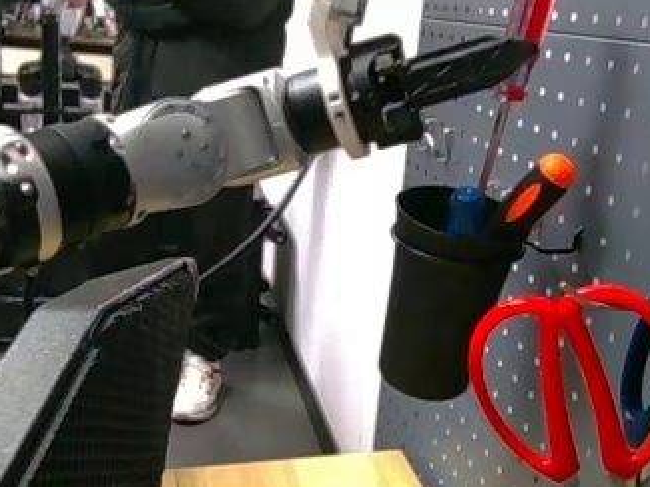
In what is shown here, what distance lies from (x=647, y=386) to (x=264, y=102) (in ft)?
0.83

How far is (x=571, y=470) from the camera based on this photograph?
1.081ft

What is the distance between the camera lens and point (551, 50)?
1.544 ft

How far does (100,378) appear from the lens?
75mm

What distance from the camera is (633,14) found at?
1.287 ft

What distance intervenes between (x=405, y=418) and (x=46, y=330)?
0.69m

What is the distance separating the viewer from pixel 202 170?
1.413ft

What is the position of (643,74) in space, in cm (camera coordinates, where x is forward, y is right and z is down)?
(38.5, 16.2, -8.6)

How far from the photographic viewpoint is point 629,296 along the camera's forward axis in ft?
0.99

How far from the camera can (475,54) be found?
0.42 m

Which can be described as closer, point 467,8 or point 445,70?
point 445,70

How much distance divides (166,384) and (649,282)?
0.34 metres

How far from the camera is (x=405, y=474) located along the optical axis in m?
0.70

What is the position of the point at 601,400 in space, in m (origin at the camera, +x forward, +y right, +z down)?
(0.316, 0.114, 0.065)

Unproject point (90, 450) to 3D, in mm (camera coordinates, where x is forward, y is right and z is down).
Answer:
(73, -21, 19)

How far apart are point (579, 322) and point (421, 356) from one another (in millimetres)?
164

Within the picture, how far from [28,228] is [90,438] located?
1.043 feet

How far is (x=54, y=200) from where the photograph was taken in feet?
1.23
